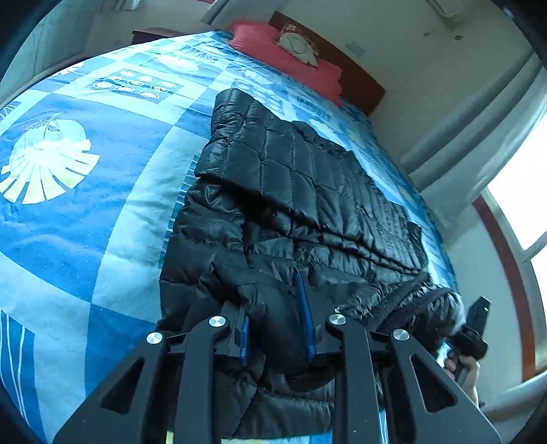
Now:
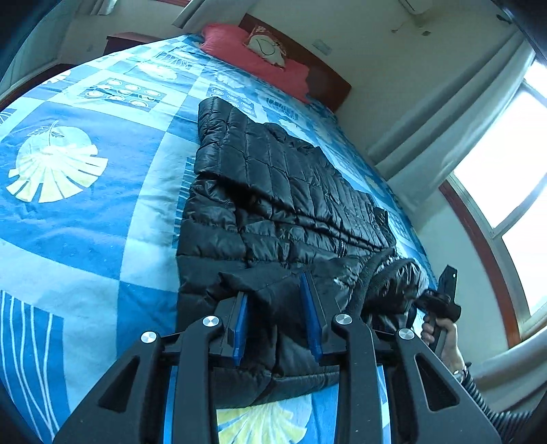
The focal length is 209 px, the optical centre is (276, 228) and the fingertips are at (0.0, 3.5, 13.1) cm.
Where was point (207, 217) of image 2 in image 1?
[203, 233]
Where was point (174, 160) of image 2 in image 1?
[178, 158]
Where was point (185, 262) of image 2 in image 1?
[167, 291]
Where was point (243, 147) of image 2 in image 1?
[261, 145]
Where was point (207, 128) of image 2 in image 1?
[219, 122]
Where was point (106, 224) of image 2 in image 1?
[85, 234]
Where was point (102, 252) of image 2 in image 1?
[76, 267]
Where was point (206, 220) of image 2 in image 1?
[201, 236]
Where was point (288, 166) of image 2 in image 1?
[315, 171]
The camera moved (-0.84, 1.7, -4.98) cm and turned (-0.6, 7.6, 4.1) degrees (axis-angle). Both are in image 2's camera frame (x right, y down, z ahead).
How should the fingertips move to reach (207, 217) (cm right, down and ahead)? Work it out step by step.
In image 1: (203, 233)
Lens distortion: small
Without the rotation = (203, 233) rotated by (0.6, -7.6, -4.1) degrees = (171, 238)
Shift in x = 171 − 207 = -36 px
Pixels from centre = 171 − 276 = -105 px
Depth = (focal length × move right − pixels from centre × move ahead) ÷ shift = (209 × (-0.84) − (-105) × (-4.98)) ÷ (-36) = (-175.56 − 522.9) ÷ (-36) = -698.46 ÷ (-36) = 19.4 cm
Right of the camera ≈ -6.7 cm
Down from the camera ≈ -1.1 cm
From the fingertips = (right, down, depth) − fingertips = (-6.7, -1.1, 19.4) − (0.0, 3.5, 13.1) = (-6.7, -4.6, 6.3) cm
Would closing now pinch that exact spot? no
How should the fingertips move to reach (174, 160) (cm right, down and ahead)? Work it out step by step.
In image 1: (178, 158)
Lens distortion: large, but it mostly cancels out here
Without the rotation = (178, 158) rotated by (0.6, -7.6, -4.1) degrees = (136, 159)
Shift in x = 136 − 174 = -38 px
Pixels from centre = 136 − 276 = -140 px
Depth = (focal length × move right − pixels from centre × move ahead) ÷ shift = (209 × (-0.84) − (-140) × (-4.98)) ÷ (-38) = (-175.56 − 697.2) ÷ (-38) = -872.76 ÷ (-38) = 23.0 cm
Right of the camera ≈ -12.8 cm
Down from the camera ≈ -8.6 cm
From the fingertips = (right, down, depth) − fingertips = (-12.8, -8.6, 23.0) − (0.0, 3.5, 13.1) = (-12.8, -12.1, 9.9) cm
Would closing now pinch that exact spot? no
